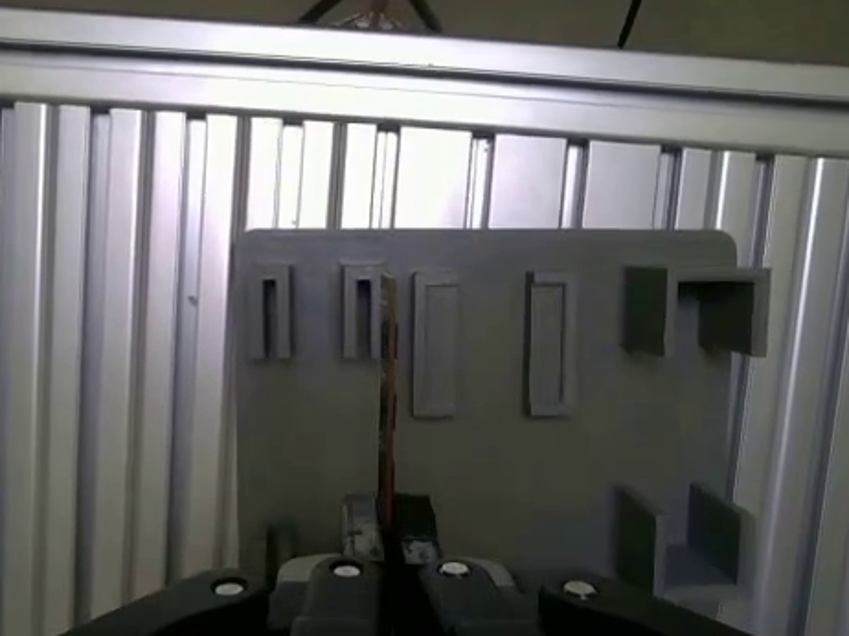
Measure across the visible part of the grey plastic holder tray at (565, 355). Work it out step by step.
Actual span ~ 20.6 cm
Edge pixels: (237, 409), (728, 416)
Span in pixels = sqrt((728 - 237)**2 + (416 - 409)**2) = 491 px
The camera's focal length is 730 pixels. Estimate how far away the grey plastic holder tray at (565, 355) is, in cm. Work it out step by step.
Distance = focal length * actual span / span in pixels = 730 * 20.6 / 491 = 30.6 cm
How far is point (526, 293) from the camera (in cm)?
29.4
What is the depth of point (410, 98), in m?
0.298
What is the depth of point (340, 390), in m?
0.300
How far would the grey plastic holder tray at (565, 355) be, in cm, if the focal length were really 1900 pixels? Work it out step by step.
Distance = focal length * actual span / span in pixels = 1900 * 20.6 / 491 = 79.7 cm
